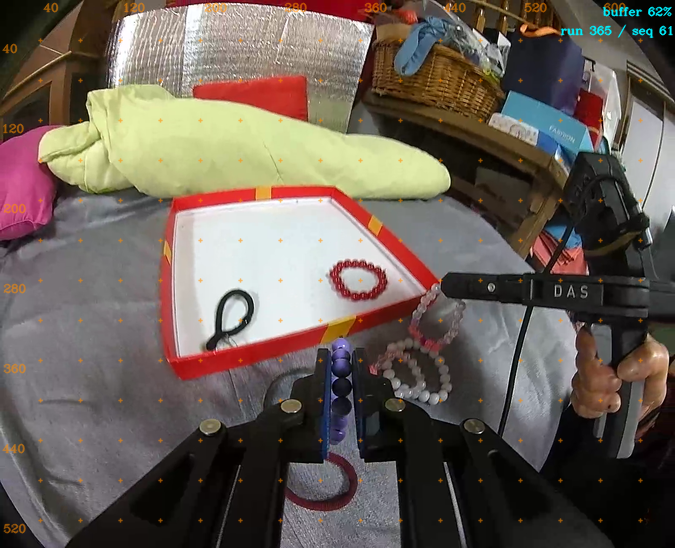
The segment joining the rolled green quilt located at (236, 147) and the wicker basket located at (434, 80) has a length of 634mm.
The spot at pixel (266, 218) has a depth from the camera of 345mm.
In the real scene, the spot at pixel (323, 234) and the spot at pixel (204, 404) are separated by 255mm, point to point.
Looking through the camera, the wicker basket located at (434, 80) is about 540mm away.
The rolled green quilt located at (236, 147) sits 336mm from the camera.
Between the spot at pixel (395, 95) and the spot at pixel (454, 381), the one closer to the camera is the spot at pixel (454, 381).
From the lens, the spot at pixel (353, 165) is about 433mm away.
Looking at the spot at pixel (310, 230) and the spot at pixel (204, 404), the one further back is the spot at pixel (310, 230).
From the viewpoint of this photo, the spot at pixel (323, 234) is 340mm away.
